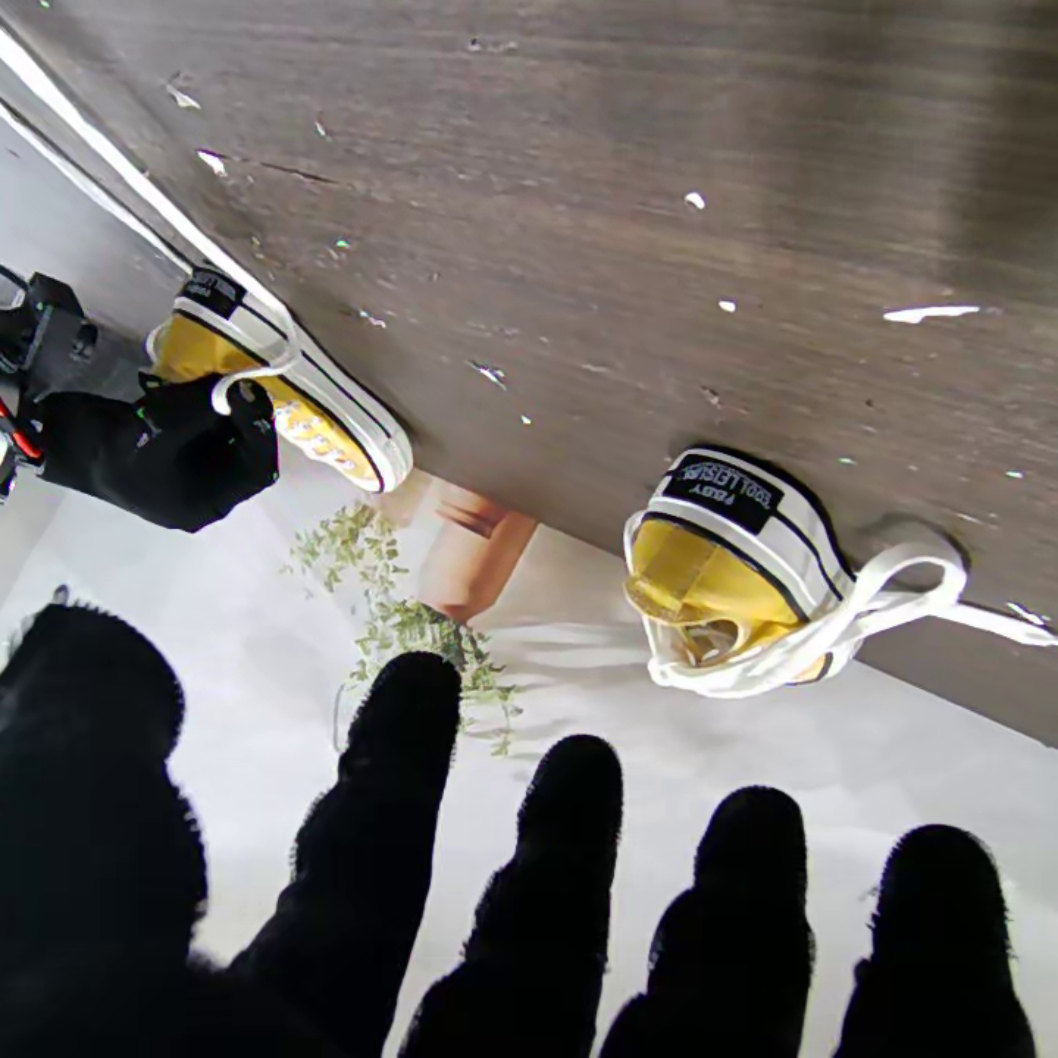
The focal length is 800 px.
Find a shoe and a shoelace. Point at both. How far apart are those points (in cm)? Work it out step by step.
Shoe: at (216, 340), depth ≈ 44.5 cm
Shoelace: at (838, 626), depth ≈ 29.8 cm
Gap in the image plane ≈ 31.7 cm
Depth gap = 44.5 - 29.8 = 14.7 cm
Distance = √(gap in the image plane² + depth gap²) = √(31.7² + 14.7²) = 34.9 cm
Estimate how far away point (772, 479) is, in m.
0.291
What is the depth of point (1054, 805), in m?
0.499
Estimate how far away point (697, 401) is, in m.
0.278
